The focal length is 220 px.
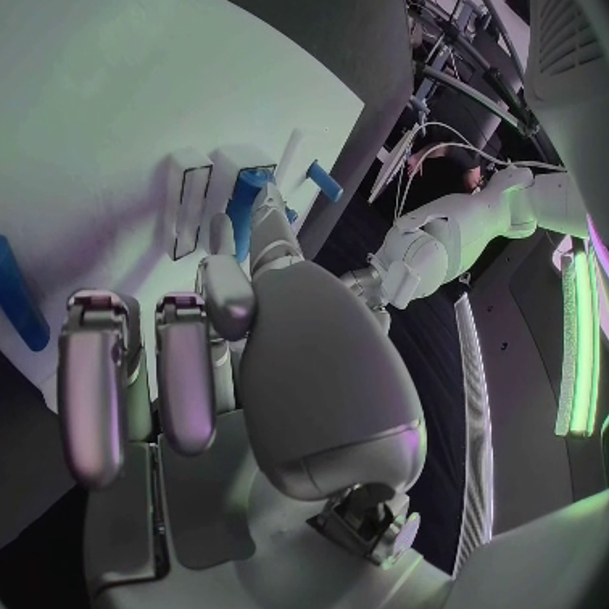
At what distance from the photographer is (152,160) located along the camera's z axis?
2.92 inches

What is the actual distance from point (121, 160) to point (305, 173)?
192 millimetres

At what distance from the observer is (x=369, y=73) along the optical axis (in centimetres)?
20.5

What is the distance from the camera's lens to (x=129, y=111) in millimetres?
51

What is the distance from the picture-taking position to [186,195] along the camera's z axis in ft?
0.307

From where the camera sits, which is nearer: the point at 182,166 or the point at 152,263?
the point at 182,166

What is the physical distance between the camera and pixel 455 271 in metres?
0.315

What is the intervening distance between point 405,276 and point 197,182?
0.272 metres

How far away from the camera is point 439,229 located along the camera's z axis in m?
0.302

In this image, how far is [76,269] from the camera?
66mm

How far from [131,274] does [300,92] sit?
15.9 centimetres

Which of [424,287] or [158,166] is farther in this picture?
[424,287]

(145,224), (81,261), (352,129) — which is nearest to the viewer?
(81,261)

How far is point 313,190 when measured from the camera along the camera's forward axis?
286 millimetres

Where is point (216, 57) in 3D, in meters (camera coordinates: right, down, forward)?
(-0.036, -0.090, 0.066)

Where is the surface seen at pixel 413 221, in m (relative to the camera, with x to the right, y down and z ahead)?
(0.176, -0.101, 0.317)

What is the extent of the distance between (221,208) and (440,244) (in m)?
0.300
